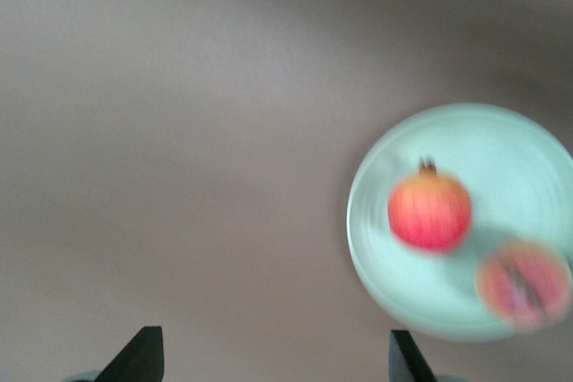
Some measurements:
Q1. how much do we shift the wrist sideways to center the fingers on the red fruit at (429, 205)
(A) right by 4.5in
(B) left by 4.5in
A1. A

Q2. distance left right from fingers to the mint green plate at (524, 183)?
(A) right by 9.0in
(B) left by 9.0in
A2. A

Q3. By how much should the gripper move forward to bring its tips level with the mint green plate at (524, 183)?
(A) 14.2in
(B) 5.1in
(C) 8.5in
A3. C

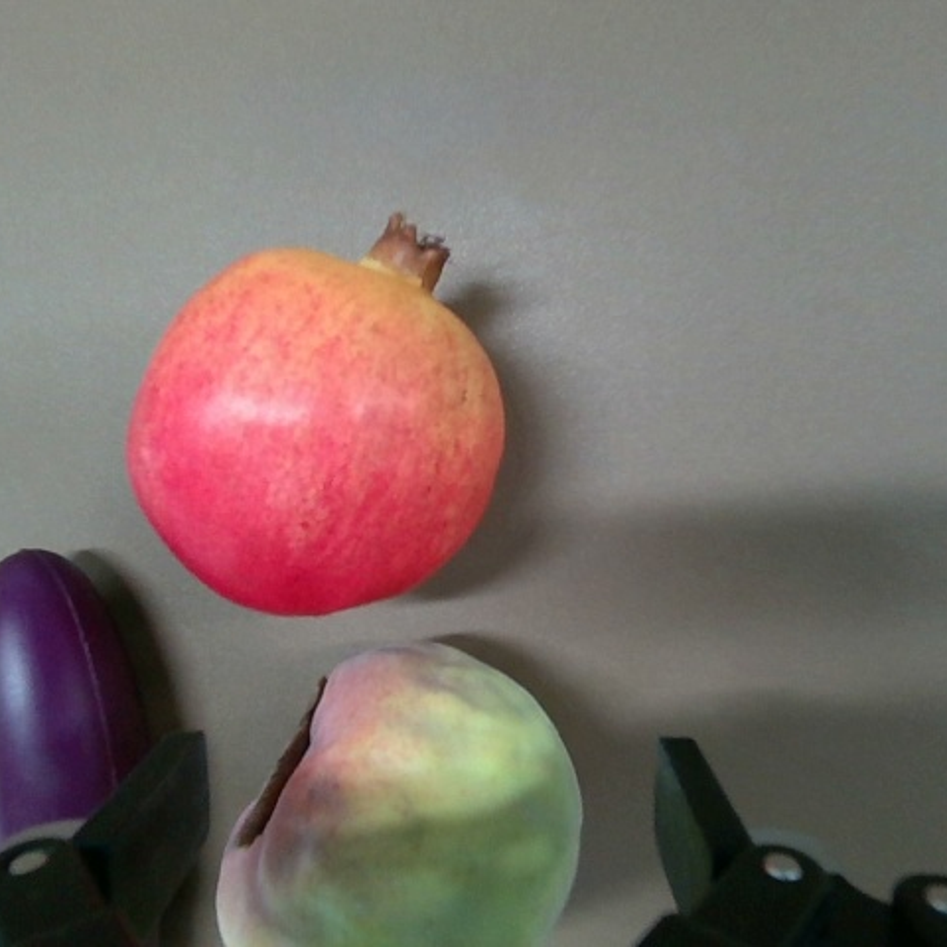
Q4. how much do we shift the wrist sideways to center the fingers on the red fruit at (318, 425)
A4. Left by 0.8in.

